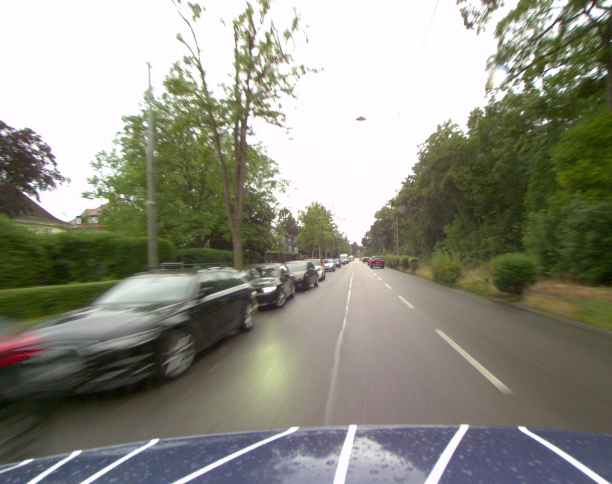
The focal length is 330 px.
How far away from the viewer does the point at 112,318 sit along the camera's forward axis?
18.1ft

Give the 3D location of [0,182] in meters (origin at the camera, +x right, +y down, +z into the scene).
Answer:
(-31.89, -6.12, 41.03)

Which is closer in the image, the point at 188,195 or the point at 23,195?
the point at 188,195

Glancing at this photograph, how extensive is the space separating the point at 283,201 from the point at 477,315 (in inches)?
893

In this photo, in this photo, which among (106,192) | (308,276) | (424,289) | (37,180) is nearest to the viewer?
(424,289)

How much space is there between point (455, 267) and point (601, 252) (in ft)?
20.8

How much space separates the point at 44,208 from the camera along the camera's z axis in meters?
54.0

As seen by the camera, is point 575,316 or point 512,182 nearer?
point 575,316

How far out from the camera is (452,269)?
1552 cm

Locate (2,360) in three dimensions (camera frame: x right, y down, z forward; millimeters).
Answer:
(-2231, 902, 2804)

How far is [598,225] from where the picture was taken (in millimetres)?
12555

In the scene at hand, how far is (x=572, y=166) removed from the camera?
609 inches

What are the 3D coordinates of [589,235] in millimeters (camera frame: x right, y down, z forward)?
(12739, -338, 13115)

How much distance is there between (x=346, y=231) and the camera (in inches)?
2896

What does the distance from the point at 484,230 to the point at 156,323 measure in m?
29.1

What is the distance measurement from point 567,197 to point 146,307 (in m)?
20.1

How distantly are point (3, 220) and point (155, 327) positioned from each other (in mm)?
14218

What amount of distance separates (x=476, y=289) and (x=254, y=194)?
2068 centimetres

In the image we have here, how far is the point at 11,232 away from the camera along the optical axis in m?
14.7

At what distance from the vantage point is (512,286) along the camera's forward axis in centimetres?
967

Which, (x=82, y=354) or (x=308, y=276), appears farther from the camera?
(x=308, y=276)

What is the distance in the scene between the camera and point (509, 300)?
10211mm

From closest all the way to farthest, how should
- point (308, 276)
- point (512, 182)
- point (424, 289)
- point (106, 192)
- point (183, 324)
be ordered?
point (183, 324) < point (424, 289) < point (308, 276) < point (512, 182) < point (106, 192)
